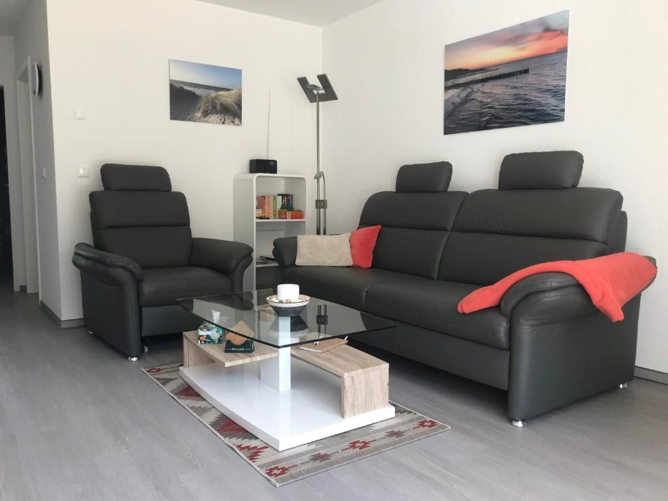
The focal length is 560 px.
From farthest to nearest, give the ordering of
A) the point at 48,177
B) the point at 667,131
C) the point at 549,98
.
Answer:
1. the point at 48,177
2. the point at 549,98
3. the point at 667,131

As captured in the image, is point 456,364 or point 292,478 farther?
point 456,364

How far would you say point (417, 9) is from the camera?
4.27m

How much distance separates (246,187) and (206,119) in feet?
2.18

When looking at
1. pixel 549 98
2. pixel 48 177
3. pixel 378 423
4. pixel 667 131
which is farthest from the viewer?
pixel 48 177

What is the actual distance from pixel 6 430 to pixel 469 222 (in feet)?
8.79

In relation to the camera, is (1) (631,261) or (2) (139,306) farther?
(2) (139,306)

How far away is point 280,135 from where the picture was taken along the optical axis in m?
5.14

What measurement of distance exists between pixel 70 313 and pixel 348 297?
2.22 meters

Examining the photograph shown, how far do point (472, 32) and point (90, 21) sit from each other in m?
2.75

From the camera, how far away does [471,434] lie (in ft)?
7.65

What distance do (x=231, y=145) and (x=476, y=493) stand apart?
370 centimetres

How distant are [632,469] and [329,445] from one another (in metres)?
1.13

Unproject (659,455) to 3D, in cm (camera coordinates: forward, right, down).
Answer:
(217, 127, 80)

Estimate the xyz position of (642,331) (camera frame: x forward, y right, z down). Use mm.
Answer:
(3033, 1679, 439)

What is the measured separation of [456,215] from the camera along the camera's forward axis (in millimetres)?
3627

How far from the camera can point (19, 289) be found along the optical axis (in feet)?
18.7

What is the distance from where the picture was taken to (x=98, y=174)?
418cm

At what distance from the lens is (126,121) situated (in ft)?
14.1

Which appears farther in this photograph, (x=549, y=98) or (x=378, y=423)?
(x=549, y=98)

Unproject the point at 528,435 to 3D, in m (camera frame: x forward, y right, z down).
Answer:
(2.34, 0.81, 0.78)

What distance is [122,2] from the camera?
420 cm

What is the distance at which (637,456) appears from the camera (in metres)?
2.14
